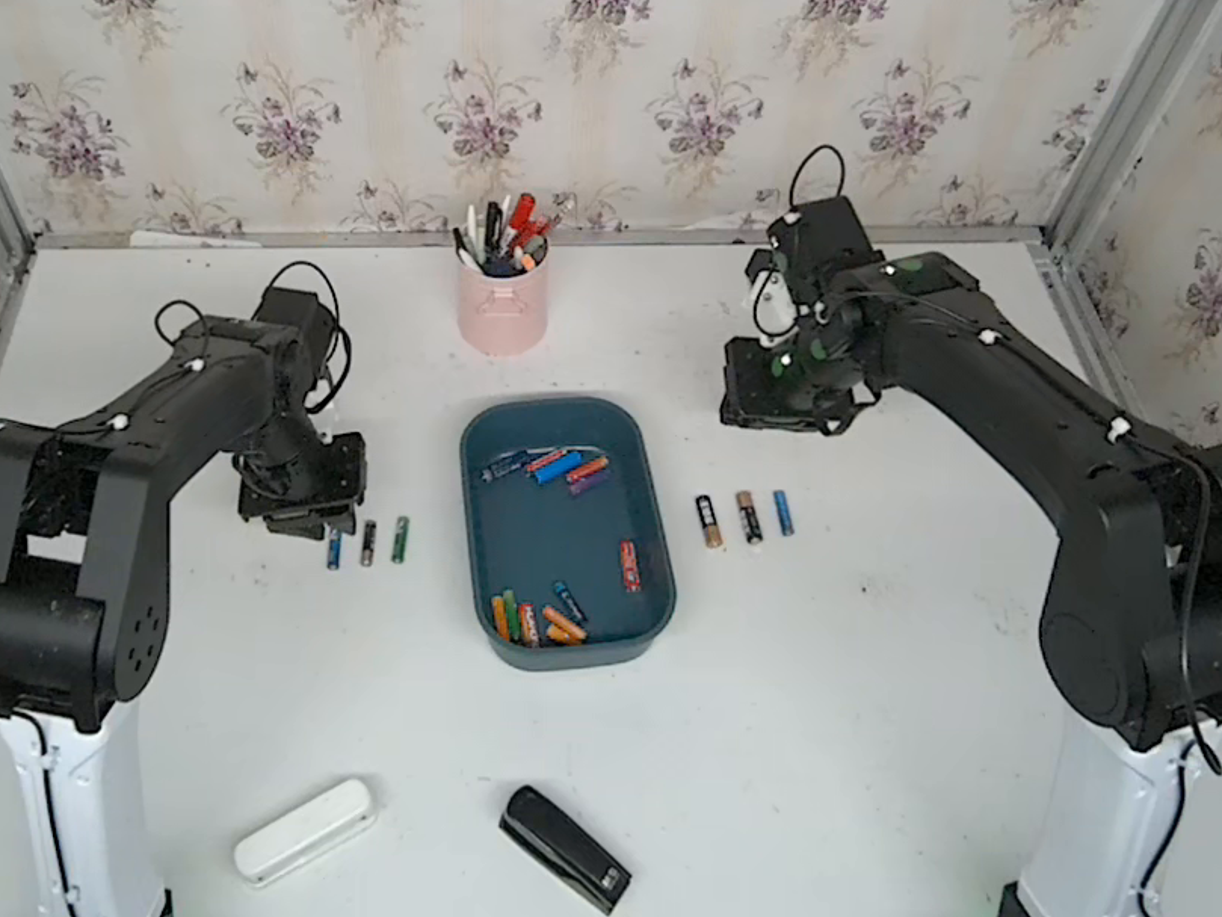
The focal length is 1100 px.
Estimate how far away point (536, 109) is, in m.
1.158
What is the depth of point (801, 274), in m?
0.783
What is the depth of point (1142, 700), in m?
0.515
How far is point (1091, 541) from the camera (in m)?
0.512
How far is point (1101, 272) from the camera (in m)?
1.230
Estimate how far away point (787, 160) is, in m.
1.200
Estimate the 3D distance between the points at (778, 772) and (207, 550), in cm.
52.4
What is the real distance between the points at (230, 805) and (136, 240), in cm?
65.3
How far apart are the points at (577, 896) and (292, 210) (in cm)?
75.9
